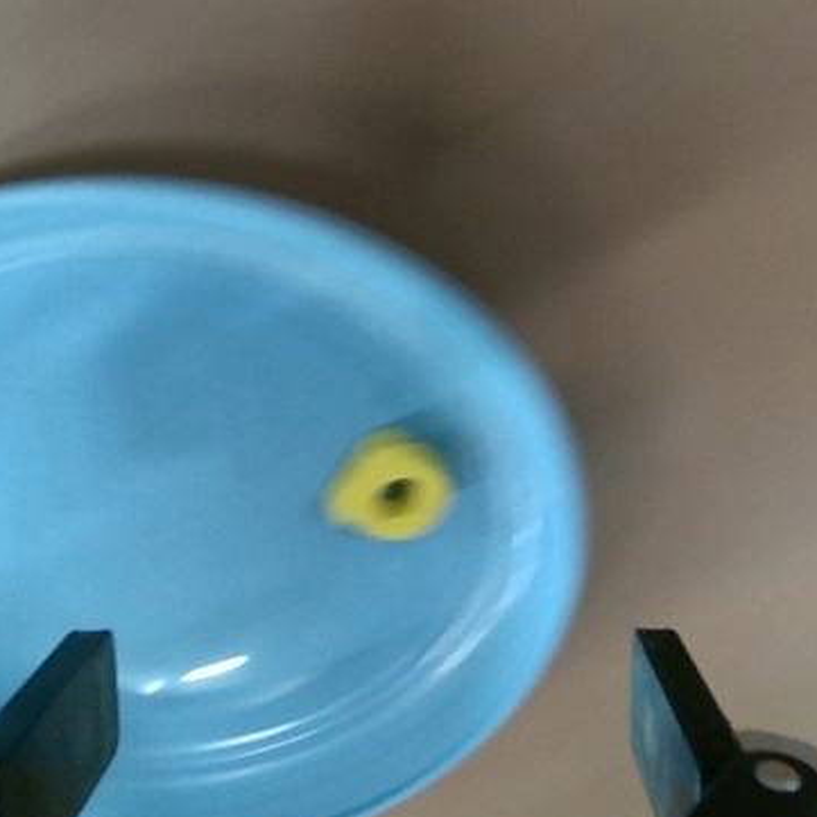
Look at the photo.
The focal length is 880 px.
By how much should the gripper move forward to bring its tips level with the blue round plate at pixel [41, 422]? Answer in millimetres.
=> 31 millimetres
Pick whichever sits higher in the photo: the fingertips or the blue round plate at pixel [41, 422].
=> the blue round plate at pixel [41, 422]
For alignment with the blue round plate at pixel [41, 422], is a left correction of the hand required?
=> yes
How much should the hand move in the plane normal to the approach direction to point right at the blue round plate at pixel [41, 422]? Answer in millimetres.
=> 76 millimetres to the left / 37 millimetres up
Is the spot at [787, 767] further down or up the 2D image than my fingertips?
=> down
